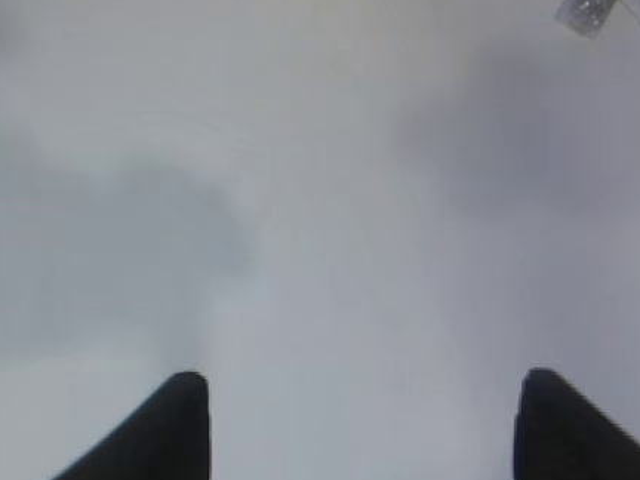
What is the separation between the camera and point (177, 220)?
28.5cm

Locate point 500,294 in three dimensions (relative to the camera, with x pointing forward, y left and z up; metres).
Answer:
(0.295, -0.074, -0.022)

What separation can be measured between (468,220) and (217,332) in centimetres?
11.0

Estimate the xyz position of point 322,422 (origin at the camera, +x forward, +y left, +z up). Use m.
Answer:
(0.286, -0.001, -0.071)

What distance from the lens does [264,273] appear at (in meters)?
0.29

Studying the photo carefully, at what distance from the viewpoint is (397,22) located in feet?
0.98

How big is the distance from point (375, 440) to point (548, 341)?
0.08m

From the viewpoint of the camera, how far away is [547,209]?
0.30 metres

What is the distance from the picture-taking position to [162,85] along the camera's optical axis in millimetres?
288

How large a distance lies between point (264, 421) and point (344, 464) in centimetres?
3.6

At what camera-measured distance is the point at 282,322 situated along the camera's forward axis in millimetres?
286

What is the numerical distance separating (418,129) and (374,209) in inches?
1.50

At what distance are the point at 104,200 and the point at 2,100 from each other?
0.176ft

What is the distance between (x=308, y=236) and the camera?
0.29m

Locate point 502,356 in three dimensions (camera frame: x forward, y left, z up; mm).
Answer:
(294, -74, -47)

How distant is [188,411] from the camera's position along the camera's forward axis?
0.345 feet

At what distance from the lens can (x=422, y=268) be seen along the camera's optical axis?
0.961ft
